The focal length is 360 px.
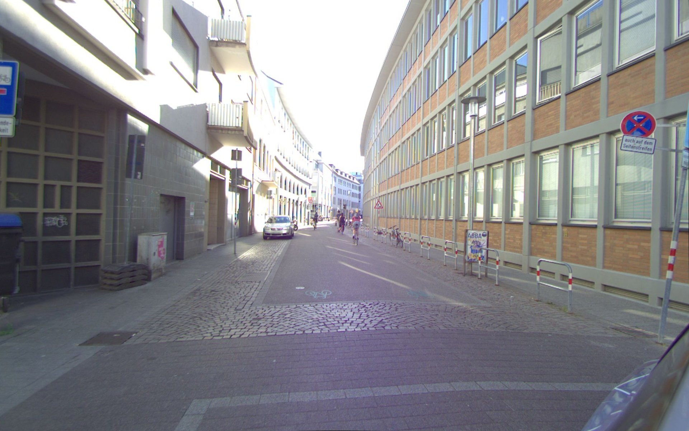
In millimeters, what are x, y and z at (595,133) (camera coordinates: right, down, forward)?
(5843, -1720, 8148)

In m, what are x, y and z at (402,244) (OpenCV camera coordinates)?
(3.28, 1.67, 18.54)

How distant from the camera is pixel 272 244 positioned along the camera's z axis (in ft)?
56.6

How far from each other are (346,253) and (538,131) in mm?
7340

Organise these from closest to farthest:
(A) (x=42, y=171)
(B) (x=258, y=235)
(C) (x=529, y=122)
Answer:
1. (A) (x=42, y=171)
2. (C) (x=529, y=122)
3. (B) (x=258, y=235)

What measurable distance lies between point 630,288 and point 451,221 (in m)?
8.88

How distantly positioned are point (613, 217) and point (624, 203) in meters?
0.39

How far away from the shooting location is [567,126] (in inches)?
356

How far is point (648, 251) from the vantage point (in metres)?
6.86

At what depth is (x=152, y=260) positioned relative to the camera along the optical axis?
26.1ft

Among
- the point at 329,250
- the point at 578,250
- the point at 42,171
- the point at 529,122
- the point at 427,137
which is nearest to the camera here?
the point at 42,171

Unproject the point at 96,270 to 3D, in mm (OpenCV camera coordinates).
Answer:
(-4913, 1152, 7192)

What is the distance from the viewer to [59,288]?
22.1 feet

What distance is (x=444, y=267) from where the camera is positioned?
11019 millimetres

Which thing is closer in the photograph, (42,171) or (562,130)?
(42,171)

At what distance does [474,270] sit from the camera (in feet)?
34.6

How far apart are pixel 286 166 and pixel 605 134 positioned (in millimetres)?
44363

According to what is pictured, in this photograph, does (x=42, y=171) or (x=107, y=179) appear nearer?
(x=42, y=171)

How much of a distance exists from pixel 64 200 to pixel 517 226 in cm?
1161

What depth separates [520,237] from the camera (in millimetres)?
10924

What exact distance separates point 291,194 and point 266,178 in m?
24.2

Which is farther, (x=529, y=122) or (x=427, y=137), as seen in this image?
(x=427, y=137)

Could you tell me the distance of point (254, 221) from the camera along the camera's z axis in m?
26.3
